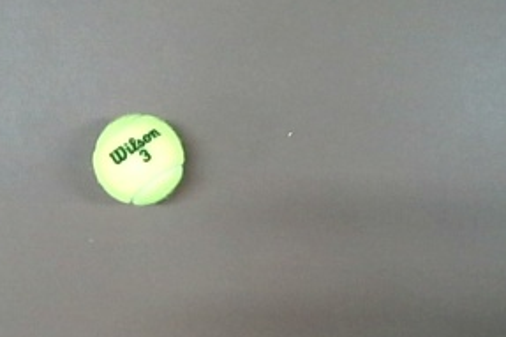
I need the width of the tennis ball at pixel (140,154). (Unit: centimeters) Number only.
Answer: 6.8
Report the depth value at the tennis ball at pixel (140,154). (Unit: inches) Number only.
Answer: 19.6
